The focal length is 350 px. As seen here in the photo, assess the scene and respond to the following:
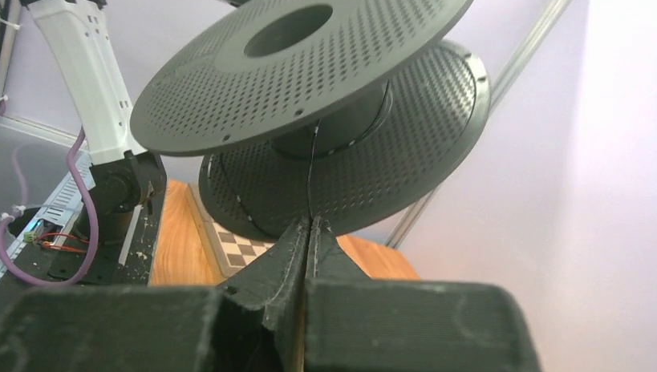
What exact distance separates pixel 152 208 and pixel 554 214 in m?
0.826

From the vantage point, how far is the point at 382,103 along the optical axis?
0.206m

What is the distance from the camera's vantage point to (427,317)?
32 mm

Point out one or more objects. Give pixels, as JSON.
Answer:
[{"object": "dark cable", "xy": [310, 173]}]

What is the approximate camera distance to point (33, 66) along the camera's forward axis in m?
0.625

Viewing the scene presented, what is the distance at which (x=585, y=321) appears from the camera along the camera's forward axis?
635 mm

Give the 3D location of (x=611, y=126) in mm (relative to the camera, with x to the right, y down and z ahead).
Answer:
(572, -121, 702)

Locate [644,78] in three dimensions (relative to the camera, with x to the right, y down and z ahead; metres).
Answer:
(0.616, -0.210, 0.681)

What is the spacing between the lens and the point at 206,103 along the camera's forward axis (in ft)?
0.517

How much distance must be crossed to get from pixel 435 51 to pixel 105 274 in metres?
0.470

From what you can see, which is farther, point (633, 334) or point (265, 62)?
point (633, 334)

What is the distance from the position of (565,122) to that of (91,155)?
91.4 cm

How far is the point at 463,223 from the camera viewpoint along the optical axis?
0.926m

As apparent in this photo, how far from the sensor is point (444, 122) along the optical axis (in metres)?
0.181

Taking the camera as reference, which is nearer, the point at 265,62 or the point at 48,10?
the point at 265,62

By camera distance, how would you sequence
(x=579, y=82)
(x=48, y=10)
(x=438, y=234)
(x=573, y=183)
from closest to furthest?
(x=48, y=10), (x=573, y=183), (x=579, y=82), (x=438, y=234)

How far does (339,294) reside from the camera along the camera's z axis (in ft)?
0.109

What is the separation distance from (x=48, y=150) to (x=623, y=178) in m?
1.076
